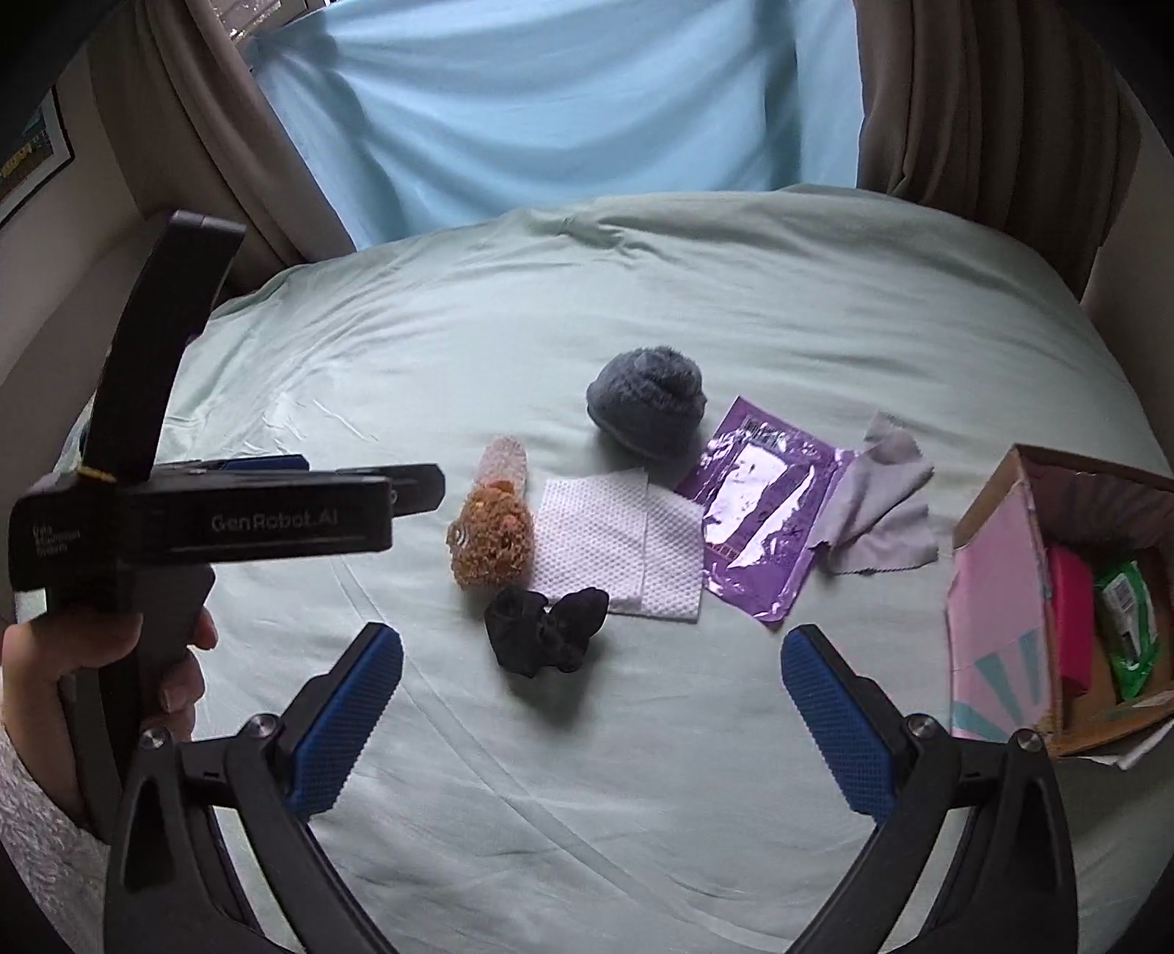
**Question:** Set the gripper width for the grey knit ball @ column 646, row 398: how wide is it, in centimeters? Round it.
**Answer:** approx. 8 cm

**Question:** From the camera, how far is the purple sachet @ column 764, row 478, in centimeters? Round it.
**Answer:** approx. 31 cm

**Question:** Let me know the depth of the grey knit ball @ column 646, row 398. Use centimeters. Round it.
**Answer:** approx. 29 cm

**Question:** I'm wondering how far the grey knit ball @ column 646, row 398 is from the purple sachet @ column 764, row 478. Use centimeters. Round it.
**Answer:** approx. 10 cm

